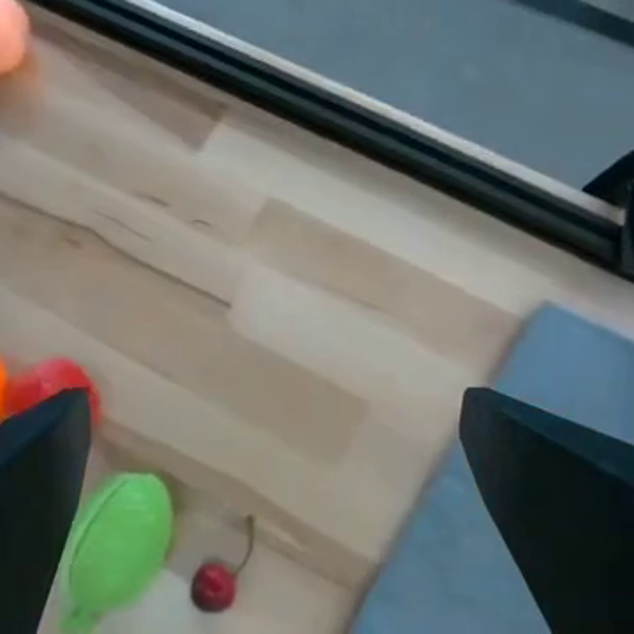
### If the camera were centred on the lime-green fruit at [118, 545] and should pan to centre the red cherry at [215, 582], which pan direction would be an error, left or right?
left

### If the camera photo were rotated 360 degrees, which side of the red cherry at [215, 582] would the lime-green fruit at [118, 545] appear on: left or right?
left

